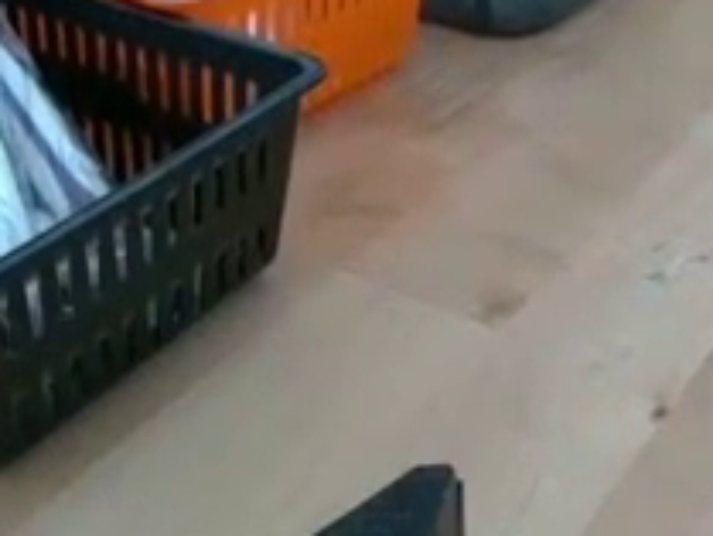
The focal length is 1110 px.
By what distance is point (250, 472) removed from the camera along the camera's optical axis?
0.238 m

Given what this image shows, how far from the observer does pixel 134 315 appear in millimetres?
258

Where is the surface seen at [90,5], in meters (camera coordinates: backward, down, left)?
(-0.299, -0.066, 0.064)

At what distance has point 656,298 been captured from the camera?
0.273 metres

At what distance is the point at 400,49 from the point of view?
0.376 meters

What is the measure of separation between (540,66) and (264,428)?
0.606 feet

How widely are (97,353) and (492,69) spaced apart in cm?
18.3

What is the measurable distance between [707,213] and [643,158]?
0.109 ft

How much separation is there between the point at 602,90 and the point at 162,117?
0.478 feet

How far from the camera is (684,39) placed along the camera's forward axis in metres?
0.389

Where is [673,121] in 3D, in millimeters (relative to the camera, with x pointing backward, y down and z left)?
(-344, -47, -101)

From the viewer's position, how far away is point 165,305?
0.874 feet

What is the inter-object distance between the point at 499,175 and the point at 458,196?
0.016m

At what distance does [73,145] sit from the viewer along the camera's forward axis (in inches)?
10.76

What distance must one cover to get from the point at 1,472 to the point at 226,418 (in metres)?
0.045

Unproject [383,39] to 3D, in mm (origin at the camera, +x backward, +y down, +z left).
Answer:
(-368, -74, -10)

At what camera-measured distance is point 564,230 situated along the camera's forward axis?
0.300 meters

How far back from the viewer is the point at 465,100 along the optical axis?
1.186 feet
